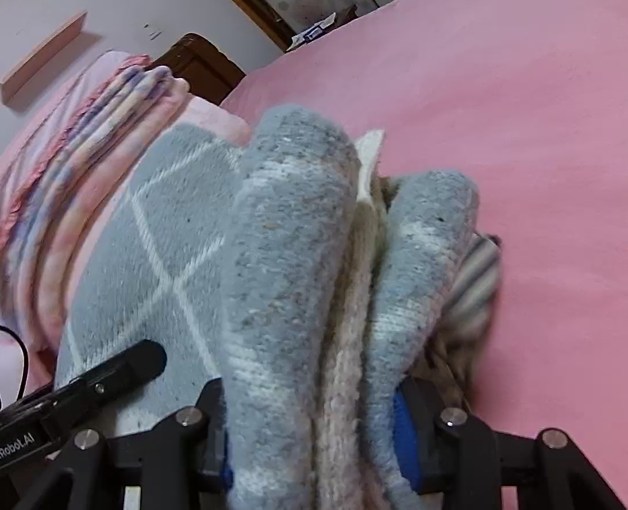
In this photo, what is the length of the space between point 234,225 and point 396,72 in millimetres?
687

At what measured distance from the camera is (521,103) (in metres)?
0.351

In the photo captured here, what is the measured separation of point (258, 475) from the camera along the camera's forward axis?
0.063 m

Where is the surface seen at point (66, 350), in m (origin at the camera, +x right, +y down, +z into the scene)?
(-0.147, 0.056, 0.166)

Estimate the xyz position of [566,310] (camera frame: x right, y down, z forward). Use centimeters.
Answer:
(18.7, 4.1, 21.0)

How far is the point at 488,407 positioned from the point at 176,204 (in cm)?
24.5

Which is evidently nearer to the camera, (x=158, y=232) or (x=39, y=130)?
(x=158, y=232)

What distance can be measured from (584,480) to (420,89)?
599mm

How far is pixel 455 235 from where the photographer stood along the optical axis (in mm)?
101

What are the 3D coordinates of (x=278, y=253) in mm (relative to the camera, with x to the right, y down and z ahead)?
(-8, 0, 80)

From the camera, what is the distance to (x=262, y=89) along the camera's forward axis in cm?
126.3

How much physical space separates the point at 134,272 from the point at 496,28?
68.8cm

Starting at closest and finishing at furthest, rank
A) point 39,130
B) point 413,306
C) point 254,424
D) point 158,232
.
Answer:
point 254,424 → point 413,306 → point 158,232 → point 39,130

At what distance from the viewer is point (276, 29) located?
1901 mm

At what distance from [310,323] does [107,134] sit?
715 millimetres

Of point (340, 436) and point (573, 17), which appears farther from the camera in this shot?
point (573, 17)

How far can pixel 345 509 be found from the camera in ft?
0.223

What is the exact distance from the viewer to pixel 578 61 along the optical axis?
312mm

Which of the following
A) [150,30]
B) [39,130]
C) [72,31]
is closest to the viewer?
[39,130]

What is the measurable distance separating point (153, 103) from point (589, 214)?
810mm

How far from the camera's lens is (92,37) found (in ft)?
3.700

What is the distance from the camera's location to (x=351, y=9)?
1545mm
